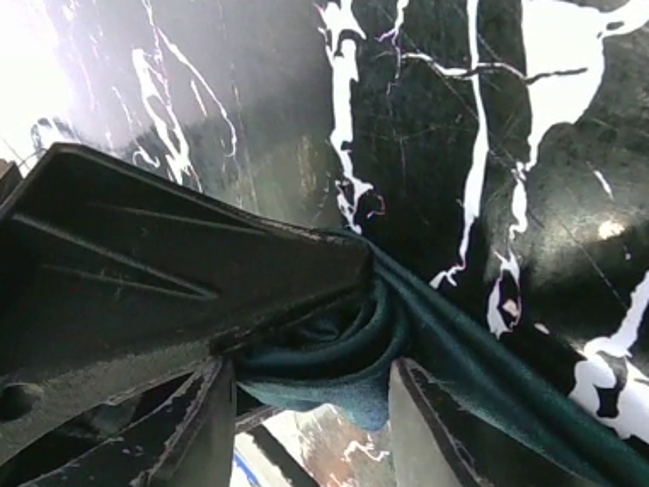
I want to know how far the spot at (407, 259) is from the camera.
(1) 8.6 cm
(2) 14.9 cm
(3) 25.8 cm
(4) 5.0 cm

(2)

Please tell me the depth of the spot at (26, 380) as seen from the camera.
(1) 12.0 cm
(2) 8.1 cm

(1)

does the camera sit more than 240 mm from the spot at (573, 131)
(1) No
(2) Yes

(1)

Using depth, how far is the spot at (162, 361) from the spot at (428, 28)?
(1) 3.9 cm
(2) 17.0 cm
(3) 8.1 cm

(3)

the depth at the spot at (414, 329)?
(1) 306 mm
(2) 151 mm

(2)

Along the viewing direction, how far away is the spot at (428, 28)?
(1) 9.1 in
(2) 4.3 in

(2)

